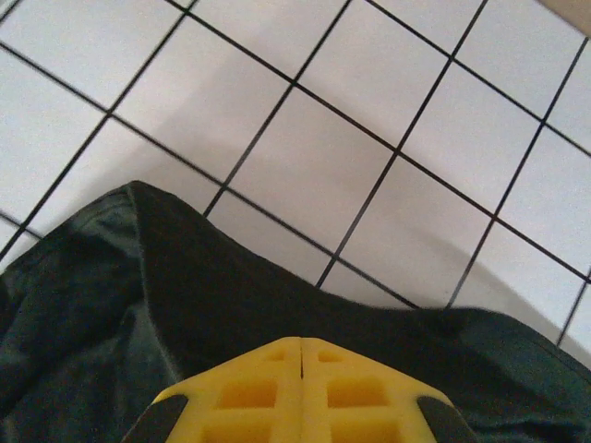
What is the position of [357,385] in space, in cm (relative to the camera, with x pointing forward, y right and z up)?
(7.1, 1.3, -3.2)

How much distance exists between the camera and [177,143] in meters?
0.27

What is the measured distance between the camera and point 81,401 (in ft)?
0.77

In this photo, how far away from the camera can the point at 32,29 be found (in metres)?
0.27

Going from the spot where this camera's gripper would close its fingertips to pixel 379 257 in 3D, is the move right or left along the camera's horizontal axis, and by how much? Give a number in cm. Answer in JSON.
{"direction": "right", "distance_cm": 6.5}

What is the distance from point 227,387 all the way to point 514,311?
303 millimetres

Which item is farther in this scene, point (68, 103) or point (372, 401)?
point (68, 103)

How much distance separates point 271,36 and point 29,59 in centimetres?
17.9

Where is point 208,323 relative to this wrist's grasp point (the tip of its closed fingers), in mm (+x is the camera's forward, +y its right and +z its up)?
(136, -55, -29)

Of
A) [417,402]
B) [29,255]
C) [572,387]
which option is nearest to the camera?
[417,402]

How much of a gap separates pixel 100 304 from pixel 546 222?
0.36 metres

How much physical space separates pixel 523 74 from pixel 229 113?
26.1cm

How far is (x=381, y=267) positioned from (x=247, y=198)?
0.381 ft

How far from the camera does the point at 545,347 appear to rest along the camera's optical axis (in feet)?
0.91

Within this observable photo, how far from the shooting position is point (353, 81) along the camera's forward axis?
29.7cm

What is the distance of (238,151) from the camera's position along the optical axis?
278 mm

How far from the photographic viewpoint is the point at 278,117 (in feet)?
0.94

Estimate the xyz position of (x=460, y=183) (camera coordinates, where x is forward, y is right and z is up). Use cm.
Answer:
(30.2, 13.8, 3.4)

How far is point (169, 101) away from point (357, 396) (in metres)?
0.26

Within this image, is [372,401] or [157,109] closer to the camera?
[372,401]

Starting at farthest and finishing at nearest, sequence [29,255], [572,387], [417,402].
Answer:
[572,387] → [29,255] → [417,402]

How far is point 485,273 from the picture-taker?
0.30 m

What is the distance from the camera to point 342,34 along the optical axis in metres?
0.30

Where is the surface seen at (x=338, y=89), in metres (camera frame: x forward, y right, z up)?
(0.294, 0.036, 0.109)

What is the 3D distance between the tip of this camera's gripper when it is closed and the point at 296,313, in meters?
0.17

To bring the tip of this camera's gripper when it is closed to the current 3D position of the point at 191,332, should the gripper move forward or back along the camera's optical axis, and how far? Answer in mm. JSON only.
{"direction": "forward", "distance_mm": 130}

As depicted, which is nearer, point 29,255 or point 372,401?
point 372,401
